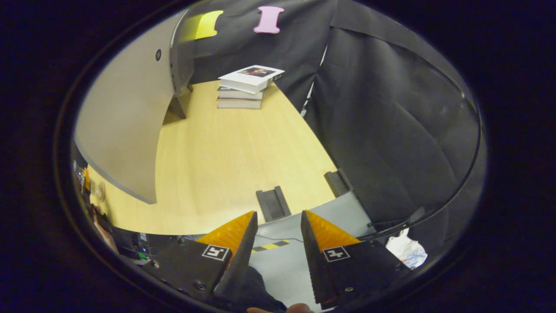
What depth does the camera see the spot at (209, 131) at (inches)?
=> 15.1 in
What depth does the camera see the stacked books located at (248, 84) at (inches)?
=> 14.8 in
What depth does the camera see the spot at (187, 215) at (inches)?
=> 9.5 in
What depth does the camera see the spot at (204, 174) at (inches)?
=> 12.0 in
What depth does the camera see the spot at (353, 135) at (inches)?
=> 34.6 in
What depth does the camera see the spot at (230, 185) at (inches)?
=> 12.0 in
